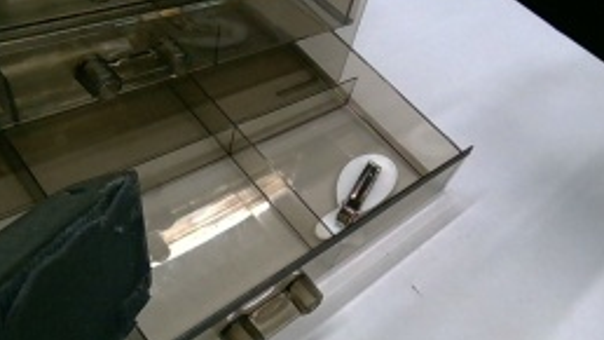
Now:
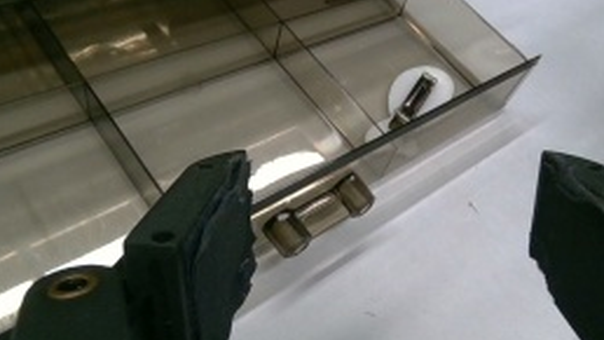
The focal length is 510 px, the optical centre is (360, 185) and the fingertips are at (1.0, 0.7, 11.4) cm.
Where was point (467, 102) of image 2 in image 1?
[409, 194]
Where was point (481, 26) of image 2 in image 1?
[417, 117]
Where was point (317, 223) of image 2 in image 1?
[269, 324]
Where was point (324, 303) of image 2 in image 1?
out of view
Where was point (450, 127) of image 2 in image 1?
[395, 214]
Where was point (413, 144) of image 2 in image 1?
[360, 234]
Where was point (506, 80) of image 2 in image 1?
[445, 170]
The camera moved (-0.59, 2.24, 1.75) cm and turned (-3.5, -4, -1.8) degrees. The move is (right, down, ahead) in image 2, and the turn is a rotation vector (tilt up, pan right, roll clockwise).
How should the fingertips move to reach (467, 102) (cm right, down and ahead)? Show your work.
Match in image 1: (409, 194)
Lens distortion: small
Corrected for the turn = (409, 194) rotated by (3.5, 4, 1.8) degrees = (445, 165)
Parallax in y = 165 − 102 = 63 px
Pixels from centre = 165 − 185 = -20 px
Depth = (focal length × move down − pixels from centre × move ahead) ÷ parallax = (510 × 2.24 − (-20) × 1.75) ÷ 63 = (1142.4 − (-35)) ÷ 63 = 1177.4 ÷ 63 = 18.7 cm
Right of the camera = (x − centre x) × depth ÷ focal length = (467 − 360) × 18.7 ÷ 510 = 3.9 cm
Down from the camera = (y − centre y) × depth ÷ focal length = (102 − 185) × 18.7 ÷ 510 = -3.0 cm
Offset = (right, down, depth) − fingertips = (3.9, -3.0, 18.7) − (1.0, 0.7, 11.4) = (2.9, -3.7, 7.3) cm
Between the fingers? no
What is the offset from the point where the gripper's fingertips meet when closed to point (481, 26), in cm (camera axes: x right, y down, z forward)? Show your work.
Match in image 1: (417, 117)
Lens distortion: small
Corrected for the turn = (417, 117) rotated by (3.5, 4, 1.8) degrees = (457, 87)
Parallax in y = 87 − 26 = 61 px
Pixels from centre = 87 − 185 = -98 px
Depth = (focal length × move down − pixels from centre × move ahead) ÷ parallax = (510 × 2.24 − (-98) × 1.75) ÷ 61 = (1142.4 − (-171.5)) ÷ 61 = 1313.9 ÷ 61 = 21.5 cm
Right of the camera = (x − centre x) × depth ÷ focal length = (481 − 360) × 21.5 ÷ 510 = 5.1 cm
Down from the camera = (y − centre y) × depth ÷ focal length = (26 − 185) × 21.5 ÷ 510 = -6.7 cm
Offset = (right, down, depth) − fingertips = (5.1, -6.7, 21.5) − (1.0, 0.7, 11.4) = (4.1, -7.4, 10.1) cm
Between the fingers? no
